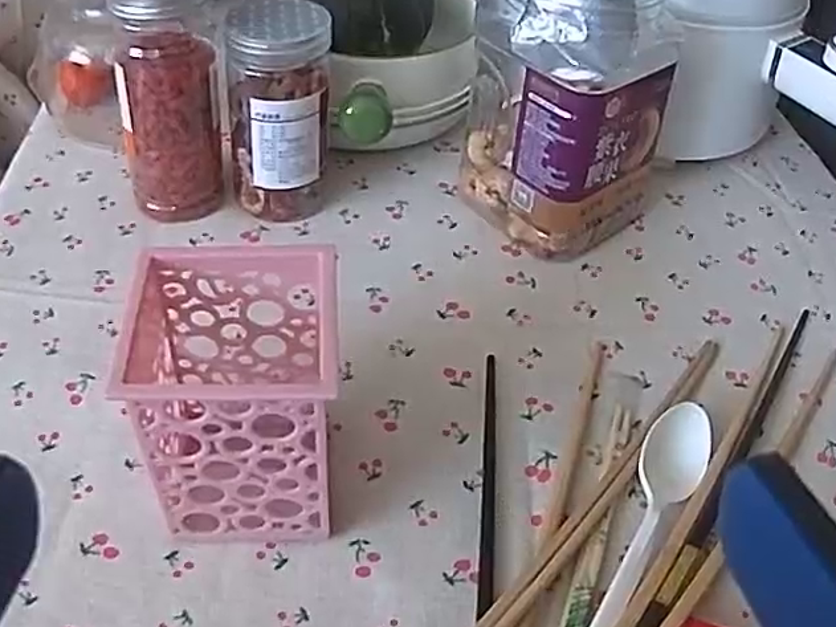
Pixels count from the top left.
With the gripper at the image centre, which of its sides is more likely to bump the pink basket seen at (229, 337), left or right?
left

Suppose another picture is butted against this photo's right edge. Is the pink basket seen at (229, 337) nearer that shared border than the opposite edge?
no

